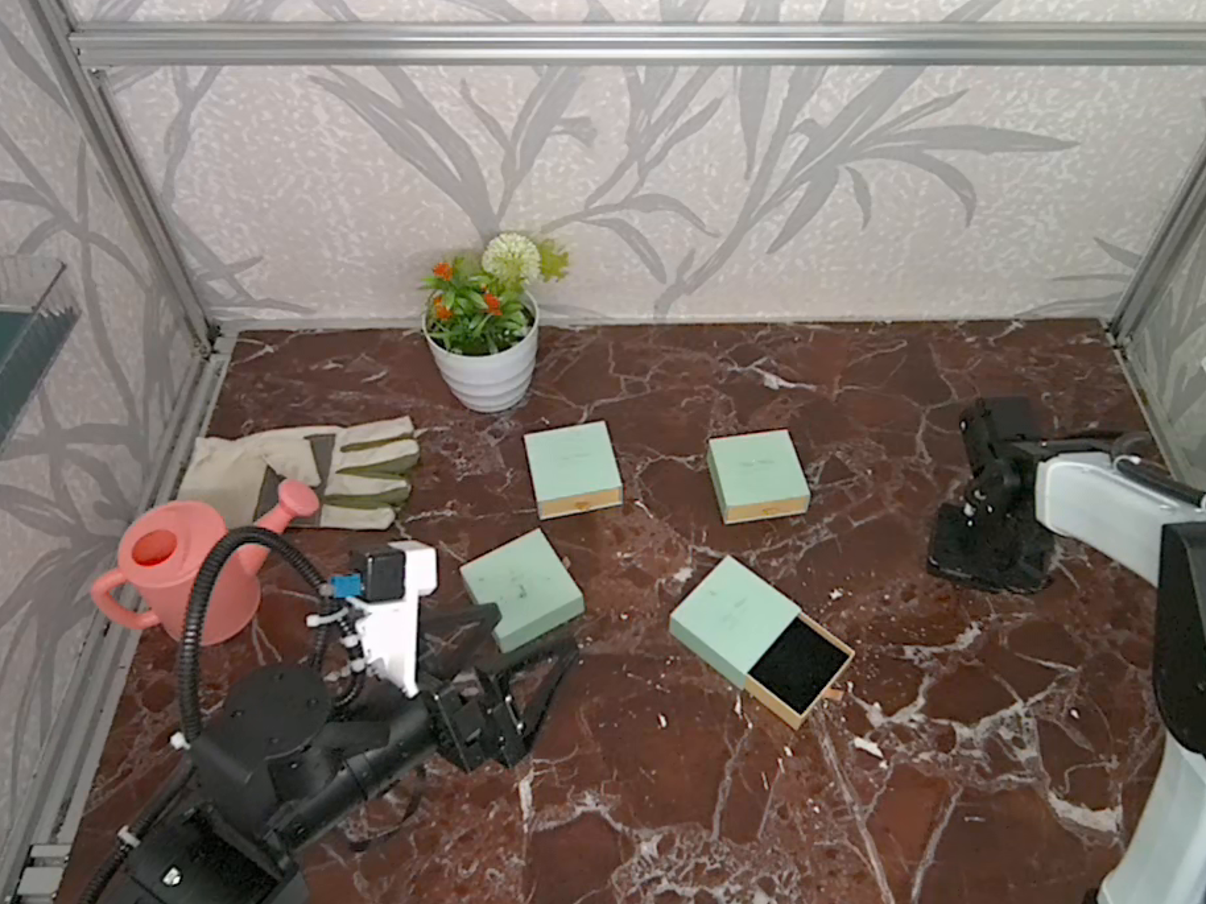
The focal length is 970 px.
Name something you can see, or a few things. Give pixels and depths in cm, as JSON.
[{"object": "mint jewelry box", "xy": [759, 477], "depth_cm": 105.5}, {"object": "potted plant white pot", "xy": [502, 379], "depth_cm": 109.5}, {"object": "beige gardening gloves", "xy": [359, 473], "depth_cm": 107.9}]
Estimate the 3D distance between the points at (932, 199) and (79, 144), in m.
0.941
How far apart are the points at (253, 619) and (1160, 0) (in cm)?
108.7
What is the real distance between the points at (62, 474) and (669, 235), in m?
0.709
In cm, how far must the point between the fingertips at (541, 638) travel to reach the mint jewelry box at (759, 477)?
43.4
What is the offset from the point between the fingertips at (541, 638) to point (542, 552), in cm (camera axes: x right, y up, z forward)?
-2.4, 1.7, 30.3
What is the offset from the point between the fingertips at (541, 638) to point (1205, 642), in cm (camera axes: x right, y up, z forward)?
37.1, 3.5, -16.0
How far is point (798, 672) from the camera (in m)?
0.920
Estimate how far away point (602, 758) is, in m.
0.888
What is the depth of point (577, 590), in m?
0.963
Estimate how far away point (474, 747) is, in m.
0.600
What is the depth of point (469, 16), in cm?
96.3
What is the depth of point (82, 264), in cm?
102.3
